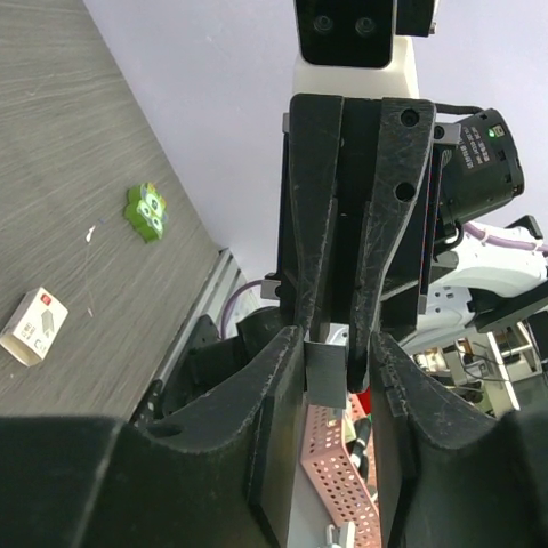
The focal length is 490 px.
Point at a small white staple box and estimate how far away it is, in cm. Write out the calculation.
Location: (27, 336)
Endpoints: (14, 356), (54, 297)
Apparent span = sqrt((54 - 14)**2 + (356 - 297)**2) = 71 px
True span ~ 5.4 cm
Distance = focal length * true span / apparent span = 490 * 5.4 / 71 = 37.3 cm
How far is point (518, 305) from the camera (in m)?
0.533
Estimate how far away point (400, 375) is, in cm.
10.0
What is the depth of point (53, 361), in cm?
38.8
